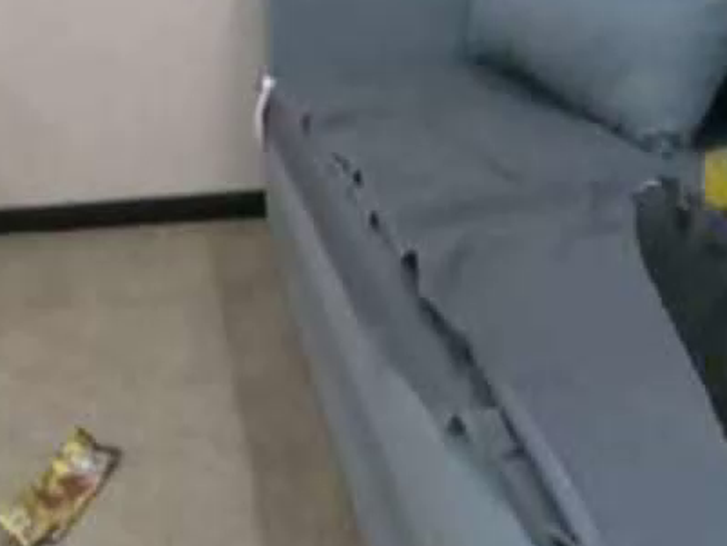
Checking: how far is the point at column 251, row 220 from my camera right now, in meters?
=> 1.99 m
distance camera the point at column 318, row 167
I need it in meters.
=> 1.17 m
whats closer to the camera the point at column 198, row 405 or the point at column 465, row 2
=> the point at column 198, row 405
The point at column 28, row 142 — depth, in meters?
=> 1.83 m
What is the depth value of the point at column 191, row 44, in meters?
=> 1.87 m
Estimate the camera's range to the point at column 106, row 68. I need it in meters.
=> 1.84 m
